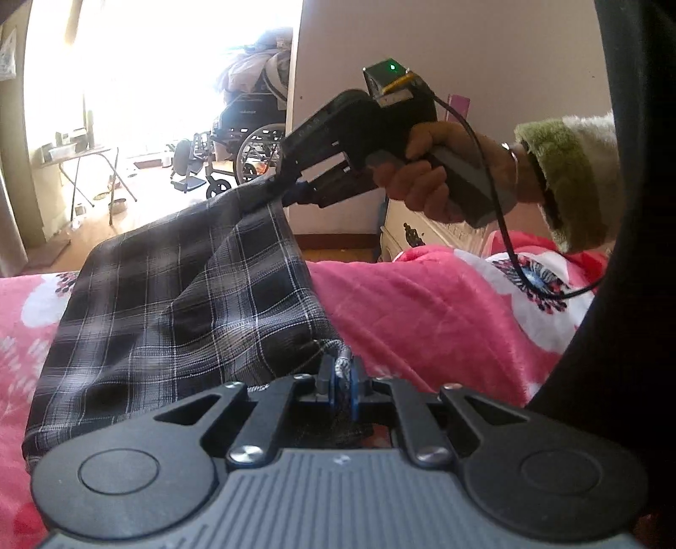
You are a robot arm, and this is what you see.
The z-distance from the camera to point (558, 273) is 35.8cm.
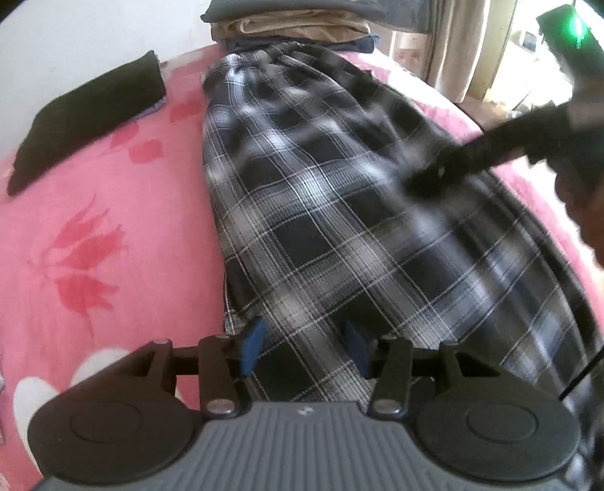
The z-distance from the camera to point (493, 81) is 109.7cm.
